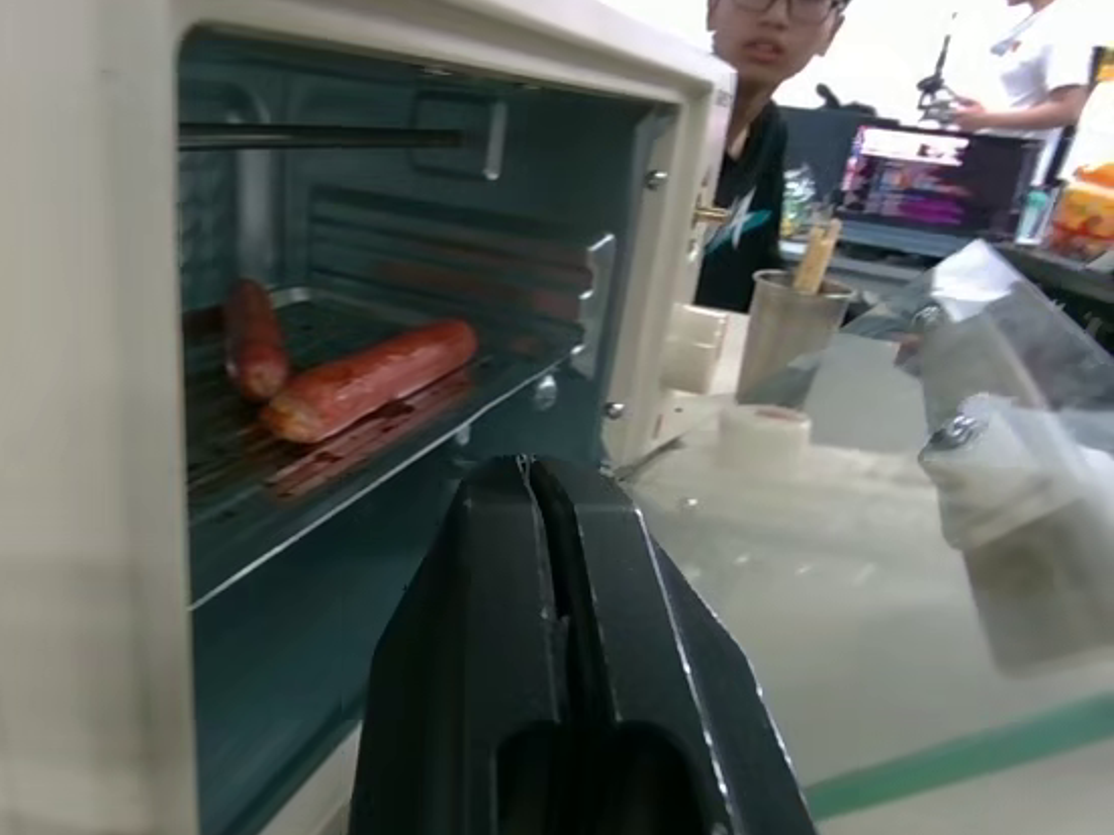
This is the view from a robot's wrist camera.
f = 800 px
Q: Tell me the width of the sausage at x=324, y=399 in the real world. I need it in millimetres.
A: 23 mm.
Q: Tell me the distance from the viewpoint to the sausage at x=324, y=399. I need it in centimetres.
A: 29.4 cm.
